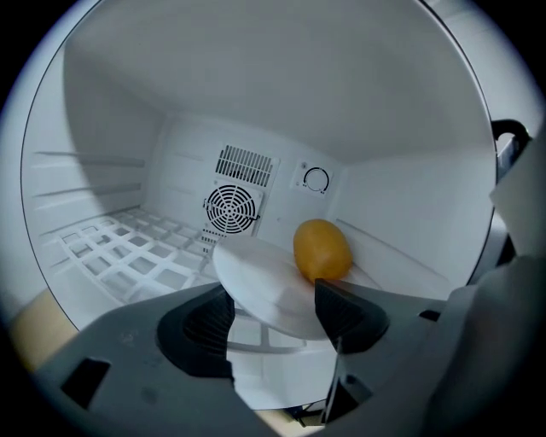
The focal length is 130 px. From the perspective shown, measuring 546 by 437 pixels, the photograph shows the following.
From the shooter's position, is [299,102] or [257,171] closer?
[299,102]

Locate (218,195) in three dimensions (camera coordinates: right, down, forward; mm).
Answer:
(-86, -33, 186)

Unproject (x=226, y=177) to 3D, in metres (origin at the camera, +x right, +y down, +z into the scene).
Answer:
(-0.074, -0.062, 0.184)

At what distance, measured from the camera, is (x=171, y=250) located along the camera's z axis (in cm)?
12.2

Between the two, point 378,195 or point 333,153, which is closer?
point 378,195

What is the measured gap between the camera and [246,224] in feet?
0.653

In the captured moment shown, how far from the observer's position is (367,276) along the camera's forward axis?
112mm

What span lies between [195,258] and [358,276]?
181 millimetres

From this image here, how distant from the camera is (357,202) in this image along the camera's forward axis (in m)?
0.158

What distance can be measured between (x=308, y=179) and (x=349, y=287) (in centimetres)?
16.5

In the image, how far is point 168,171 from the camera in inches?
6.80

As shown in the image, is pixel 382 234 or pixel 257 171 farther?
pixel 257 171

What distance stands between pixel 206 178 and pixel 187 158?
50 millimetres

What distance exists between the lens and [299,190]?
198 millimetres

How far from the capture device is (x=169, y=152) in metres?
0.166

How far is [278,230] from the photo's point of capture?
20.8cm

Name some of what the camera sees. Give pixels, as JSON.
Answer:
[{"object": "orange food", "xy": [322, 247]}, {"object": "white plate", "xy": [260, 285]}, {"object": "fridge", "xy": [110, 183]}]

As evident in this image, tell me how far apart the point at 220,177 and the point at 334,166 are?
0.185 m
